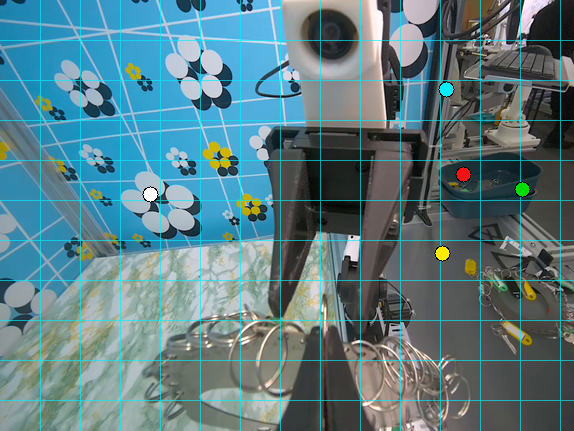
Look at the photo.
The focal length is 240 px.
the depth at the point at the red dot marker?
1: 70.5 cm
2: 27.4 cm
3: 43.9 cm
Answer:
1
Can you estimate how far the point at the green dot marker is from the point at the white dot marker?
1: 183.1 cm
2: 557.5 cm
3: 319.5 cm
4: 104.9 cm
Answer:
4
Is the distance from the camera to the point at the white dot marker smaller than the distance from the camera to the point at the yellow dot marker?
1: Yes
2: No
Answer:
2
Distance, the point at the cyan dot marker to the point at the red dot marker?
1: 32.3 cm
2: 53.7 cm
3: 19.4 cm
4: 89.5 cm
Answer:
1
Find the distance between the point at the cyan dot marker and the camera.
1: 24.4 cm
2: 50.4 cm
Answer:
2
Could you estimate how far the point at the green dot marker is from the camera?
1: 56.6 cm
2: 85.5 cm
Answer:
1
